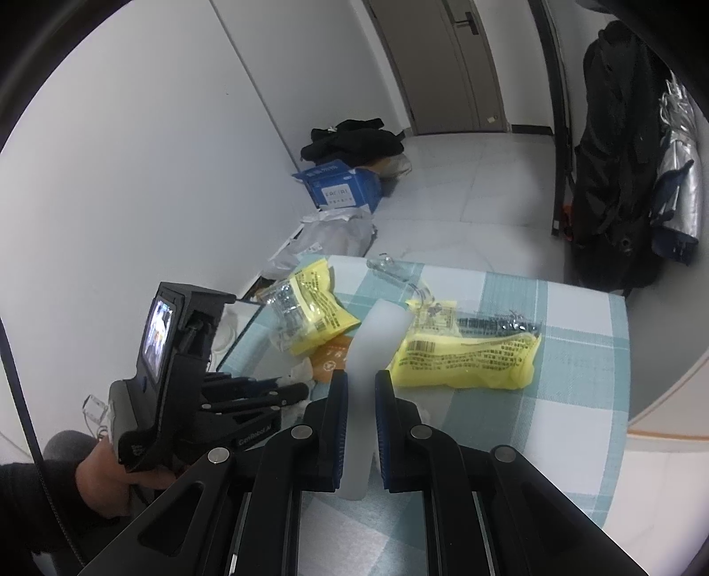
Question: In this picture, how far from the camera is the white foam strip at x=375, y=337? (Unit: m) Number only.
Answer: 0.133

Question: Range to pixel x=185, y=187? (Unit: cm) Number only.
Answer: 76.7

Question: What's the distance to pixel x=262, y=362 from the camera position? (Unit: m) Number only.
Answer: 0.306

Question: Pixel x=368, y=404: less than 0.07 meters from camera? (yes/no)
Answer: no

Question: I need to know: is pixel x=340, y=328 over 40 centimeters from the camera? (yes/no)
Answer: no

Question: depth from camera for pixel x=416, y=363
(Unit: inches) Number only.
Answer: 8.9

